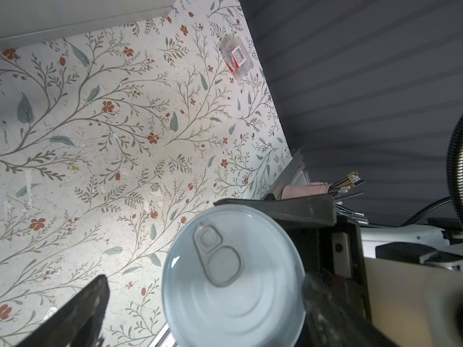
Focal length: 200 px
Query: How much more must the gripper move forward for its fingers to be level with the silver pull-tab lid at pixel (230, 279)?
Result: 0.007 metres
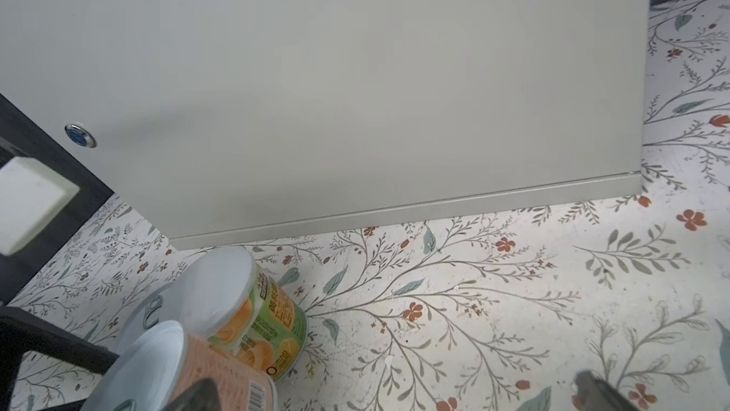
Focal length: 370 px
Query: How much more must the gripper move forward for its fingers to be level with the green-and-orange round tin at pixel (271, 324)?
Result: 0.145 metres
